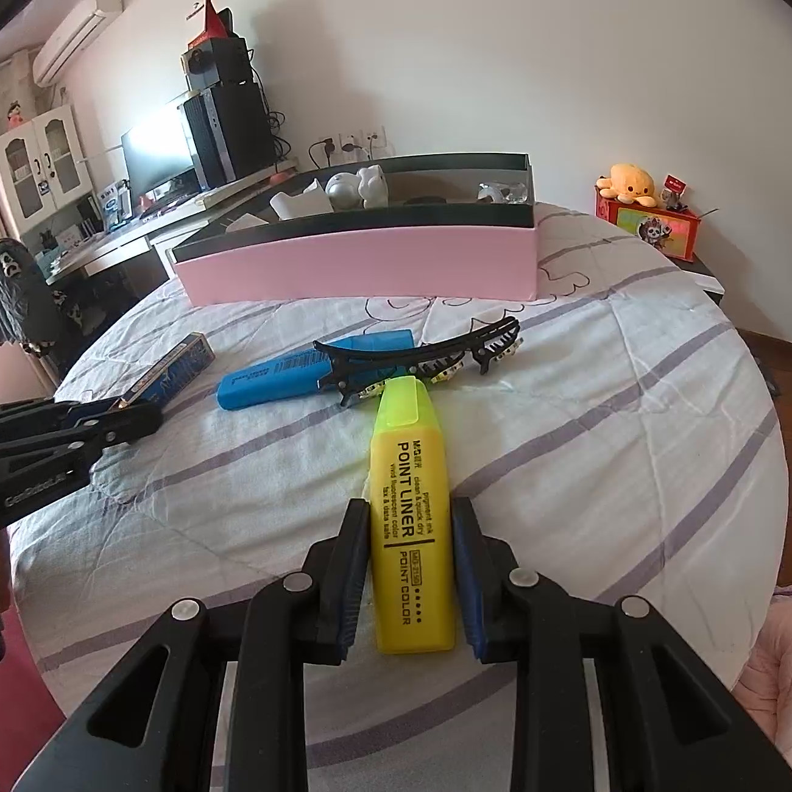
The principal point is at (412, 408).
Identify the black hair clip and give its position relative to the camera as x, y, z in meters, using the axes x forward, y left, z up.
[0.159, -0.003, 0.024]
